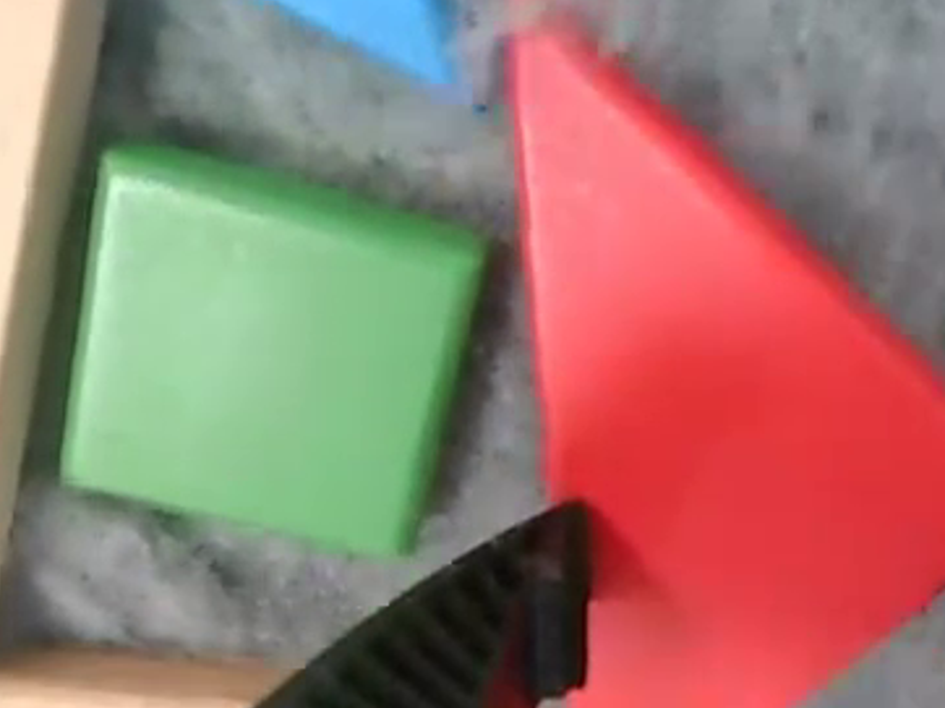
Is it wrong to say the red triangle isn't to the left of the green square? no
If the green square were slid straight up to the top edge of the photo, would it still be in the left half? yes
With scissors working up from the picture's bottom, which of the red triangle or the green square do they reach first? the red triangle
If a curtain were drawn across the photo starting from the right edge, would the red triangle be hidden before the centre is? yes
